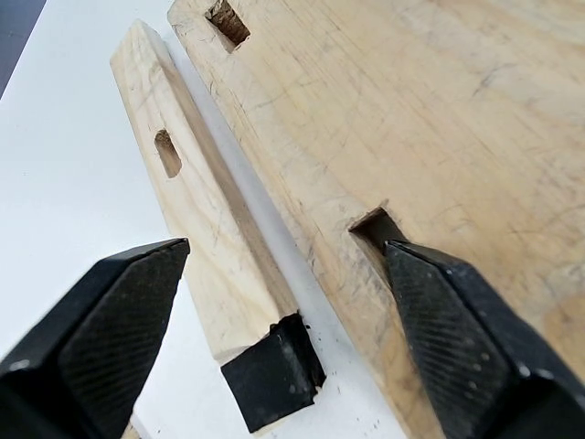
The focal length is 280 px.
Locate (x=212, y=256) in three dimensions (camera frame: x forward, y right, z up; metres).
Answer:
(0.131, -0.038, -0.010)

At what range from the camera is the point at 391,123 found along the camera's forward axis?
4.32 inches

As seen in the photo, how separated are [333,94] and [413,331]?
0.328ft

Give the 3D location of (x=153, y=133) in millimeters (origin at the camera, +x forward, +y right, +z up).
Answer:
(162, -81, 59)

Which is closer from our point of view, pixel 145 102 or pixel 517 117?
pixel 517 117

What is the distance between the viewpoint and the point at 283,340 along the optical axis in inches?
4.39

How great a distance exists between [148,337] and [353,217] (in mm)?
73

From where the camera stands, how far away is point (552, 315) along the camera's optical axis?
74 millimetres

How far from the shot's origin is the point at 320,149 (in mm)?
113

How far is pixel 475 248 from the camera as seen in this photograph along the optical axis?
84mm

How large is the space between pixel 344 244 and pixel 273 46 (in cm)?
10.7

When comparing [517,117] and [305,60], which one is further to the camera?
[305,60]

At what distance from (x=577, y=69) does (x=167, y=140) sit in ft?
0.603

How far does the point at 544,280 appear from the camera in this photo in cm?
7.7

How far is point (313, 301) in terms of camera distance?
12.5 centimetres

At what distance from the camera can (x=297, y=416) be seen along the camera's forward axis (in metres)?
0.117

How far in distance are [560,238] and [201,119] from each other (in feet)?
0.573

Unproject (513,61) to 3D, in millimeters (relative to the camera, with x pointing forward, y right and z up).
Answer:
(97, 78, 61)

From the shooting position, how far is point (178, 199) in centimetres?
14.6

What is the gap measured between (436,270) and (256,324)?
0.246 feet

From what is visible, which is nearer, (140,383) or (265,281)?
(140,383)

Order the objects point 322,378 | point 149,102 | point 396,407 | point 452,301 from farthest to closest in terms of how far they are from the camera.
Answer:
1. point 149,102
2. point 322,378
3. point 396,407
4. point 452,301

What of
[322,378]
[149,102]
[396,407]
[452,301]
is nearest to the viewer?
[452,301]
